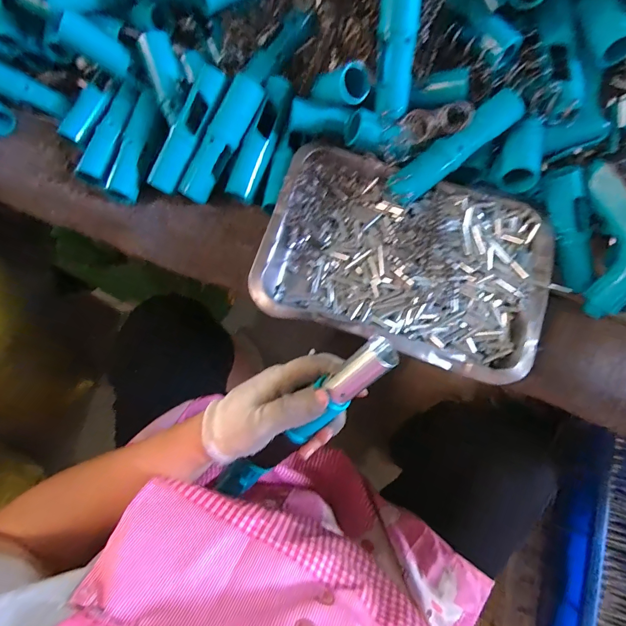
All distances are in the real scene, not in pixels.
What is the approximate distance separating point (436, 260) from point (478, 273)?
0.04 meters

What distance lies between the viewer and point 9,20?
381 mm

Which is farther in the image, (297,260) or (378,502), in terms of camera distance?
(378,502)

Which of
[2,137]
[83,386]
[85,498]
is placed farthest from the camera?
[83,386]

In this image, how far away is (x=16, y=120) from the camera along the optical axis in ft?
1.34

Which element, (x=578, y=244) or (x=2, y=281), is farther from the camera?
(x=2, y=281)

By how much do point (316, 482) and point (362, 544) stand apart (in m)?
0.12

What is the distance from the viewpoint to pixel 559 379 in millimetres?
356

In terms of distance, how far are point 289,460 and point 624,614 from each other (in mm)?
542

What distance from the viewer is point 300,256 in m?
0.35

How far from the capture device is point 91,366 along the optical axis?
0.87 metres

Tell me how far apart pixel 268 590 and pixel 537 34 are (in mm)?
491

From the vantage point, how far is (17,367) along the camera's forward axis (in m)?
0.75

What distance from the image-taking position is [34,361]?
0.77m

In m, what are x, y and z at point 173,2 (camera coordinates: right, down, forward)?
(-0.140, -0.311, 0.368)

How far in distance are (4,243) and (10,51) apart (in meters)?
0.32

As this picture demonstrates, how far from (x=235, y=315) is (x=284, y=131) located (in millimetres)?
656

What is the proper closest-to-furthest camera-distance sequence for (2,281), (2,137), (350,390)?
(350,390), (2,137), (2,281)

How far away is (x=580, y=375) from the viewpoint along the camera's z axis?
1.144 ft

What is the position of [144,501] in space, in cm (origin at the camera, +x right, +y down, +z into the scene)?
(-11.6, 12.9, 25.2)

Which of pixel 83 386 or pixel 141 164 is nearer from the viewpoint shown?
pixel 141 164

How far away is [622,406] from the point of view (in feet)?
1.11

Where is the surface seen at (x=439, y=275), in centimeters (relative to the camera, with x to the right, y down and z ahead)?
(11.3, -3.3, 32.7)
